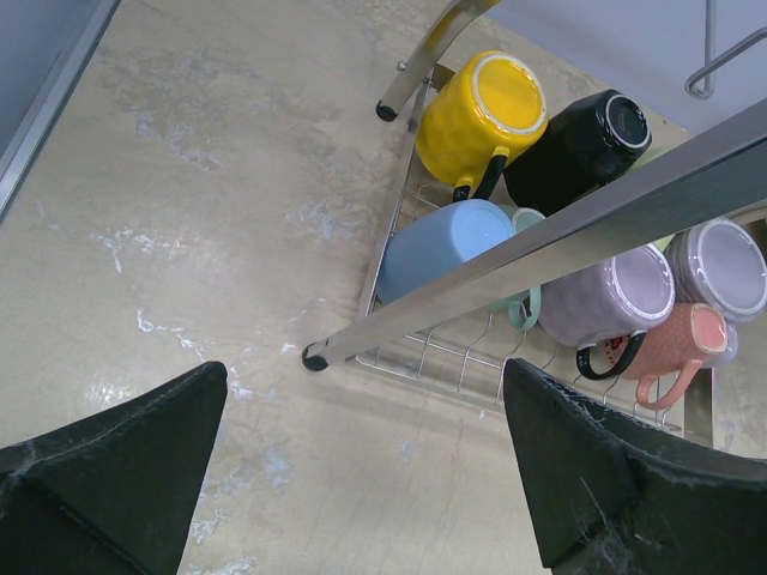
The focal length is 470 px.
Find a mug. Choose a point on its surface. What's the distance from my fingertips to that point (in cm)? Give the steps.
Where the fingertips would meet: pixel (363, 370), depth ~ 14.8 cm
Mug: pixel (485, 116), depth ~ 35.0 cm
Ahead = object depth - fingertip depth = 35.0 - 14.8 = 20.2 cm
Right of the fingertips ~ 8.1 cm
Down from the fingertips ~ -15.7 cm
Straight-line distance = sqrt(ahead**2 + right**2 + down**2) = sqrt(20.2**2 + 8.1**2 + (-15.7)**2) = 26.8 cm
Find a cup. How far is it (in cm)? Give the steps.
Location: (621, 296)
Edge pixels: (555, 339), (674, 292)
Size in the image = sqrt((674 - 555)**2 + (339 - 292)**2) = 128 px
True size ~ 10.4 cm
Depth = focal length * true size / size in the image = 470 * 10.4 / 128 = 38.2 cm
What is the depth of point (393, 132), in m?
0.48
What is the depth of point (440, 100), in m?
0.38
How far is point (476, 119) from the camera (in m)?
0.35
